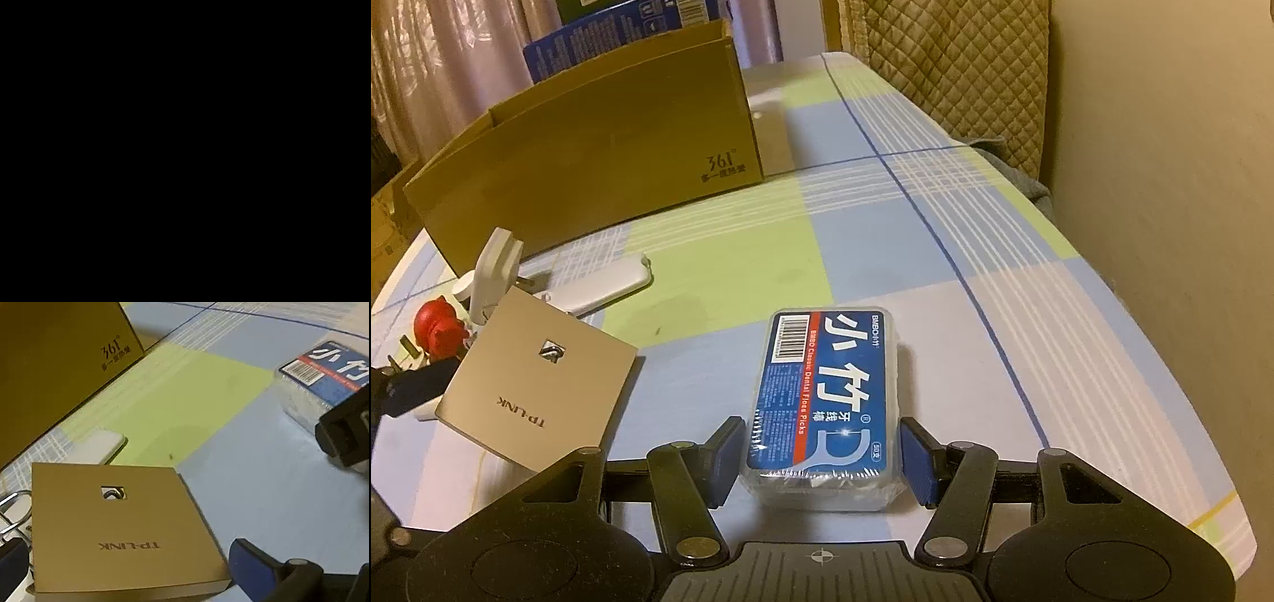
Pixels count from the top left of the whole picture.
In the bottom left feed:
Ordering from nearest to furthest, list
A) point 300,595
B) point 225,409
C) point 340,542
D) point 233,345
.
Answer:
1. point 300,595
2. point 340,542
3. point 225,409
4. point 233,345

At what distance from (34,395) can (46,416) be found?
26 millimetres

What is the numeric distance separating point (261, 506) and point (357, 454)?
89mm

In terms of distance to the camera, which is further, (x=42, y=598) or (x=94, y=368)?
(x=94, y=368)

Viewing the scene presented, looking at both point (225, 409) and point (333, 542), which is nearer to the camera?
point (333, 542)

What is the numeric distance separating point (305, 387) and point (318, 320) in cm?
15.0

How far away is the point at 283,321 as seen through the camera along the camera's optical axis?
0.313 m

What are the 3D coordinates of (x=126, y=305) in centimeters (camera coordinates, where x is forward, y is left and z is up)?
(52.4, 8.6, 23.4)

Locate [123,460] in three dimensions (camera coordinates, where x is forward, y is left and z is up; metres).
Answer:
(0.254, 0.044, -0.006)

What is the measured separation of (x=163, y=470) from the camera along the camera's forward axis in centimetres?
21.1

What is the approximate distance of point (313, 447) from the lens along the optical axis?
198 mm

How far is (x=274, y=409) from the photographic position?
9.20 inches

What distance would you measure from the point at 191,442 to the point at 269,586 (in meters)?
0.146

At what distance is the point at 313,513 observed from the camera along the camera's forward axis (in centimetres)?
16.9

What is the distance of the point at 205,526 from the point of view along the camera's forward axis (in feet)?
0.604

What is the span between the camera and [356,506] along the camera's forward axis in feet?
0.530

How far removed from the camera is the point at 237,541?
5.32 inches

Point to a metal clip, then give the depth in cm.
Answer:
(15, 516), 22.6 cm
